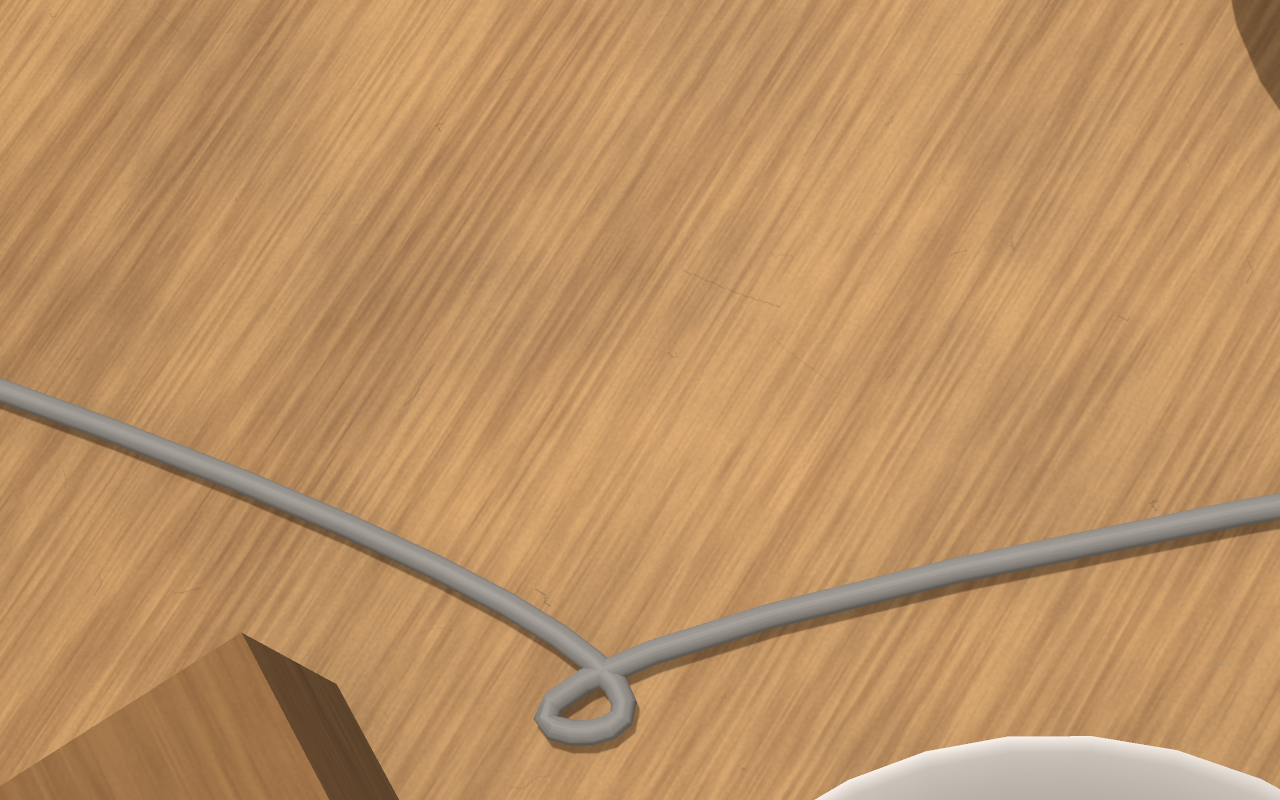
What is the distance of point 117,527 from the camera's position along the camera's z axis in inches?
17.26

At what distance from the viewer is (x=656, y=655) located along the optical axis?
403 millimetres

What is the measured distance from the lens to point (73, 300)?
0.457m

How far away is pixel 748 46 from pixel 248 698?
0.562 feet

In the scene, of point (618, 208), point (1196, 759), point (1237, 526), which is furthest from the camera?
point (618, 208)

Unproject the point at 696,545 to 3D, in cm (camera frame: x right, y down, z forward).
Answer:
(1.1, 2.8, 41.3)

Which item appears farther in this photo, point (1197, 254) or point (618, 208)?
point (618, 208)

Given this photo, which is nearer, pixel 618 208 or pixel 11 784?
pixel 11 784

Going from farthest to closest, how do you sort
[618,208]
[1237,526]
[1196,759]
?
[618,208] → [1237,526] → [1196,759]

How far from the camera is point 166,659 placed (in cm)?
42.8

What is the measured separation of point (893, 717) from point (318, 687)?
10.8 centimetres

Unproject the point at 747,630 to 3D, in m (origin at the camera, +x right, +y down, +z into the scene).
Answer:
(0.020, 0.043, 0.402)

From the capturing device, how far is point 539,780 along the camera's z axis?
1.330ft

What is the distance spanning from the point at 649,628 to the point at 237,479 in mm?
90

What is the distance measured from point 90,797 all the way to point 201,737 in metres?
0.022

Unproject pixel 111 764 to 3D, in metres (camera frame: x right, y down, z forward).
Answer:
(-0.091, 0.063, 0.369)

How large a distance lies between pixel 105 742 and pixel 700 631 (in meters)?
0.110

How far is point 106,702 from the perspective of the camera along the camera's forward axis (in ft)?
1.402

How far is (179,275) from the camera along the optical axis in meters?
0.453

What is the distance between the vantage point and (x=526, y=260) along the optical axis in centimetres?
43.9

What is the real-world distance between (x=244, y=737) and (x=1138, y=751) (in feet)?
0.504

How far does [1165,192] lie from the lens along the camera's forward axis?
416 millimetres
